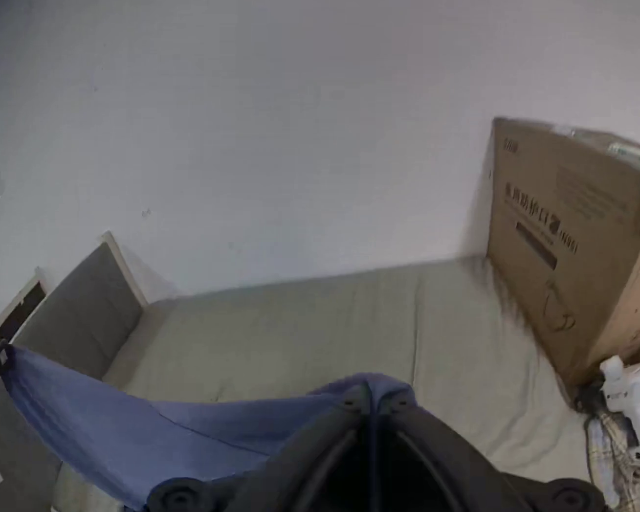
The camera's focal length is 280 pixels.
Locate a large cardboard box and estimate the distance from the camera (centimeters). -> (608, 242), 30.3cm
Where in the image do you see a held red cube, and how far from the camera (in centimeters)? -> I can't spot any held red cube.
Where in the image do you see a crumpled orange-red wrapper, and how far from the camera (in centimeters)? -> No crumpled orange-red wrapper in view, so I can't say.
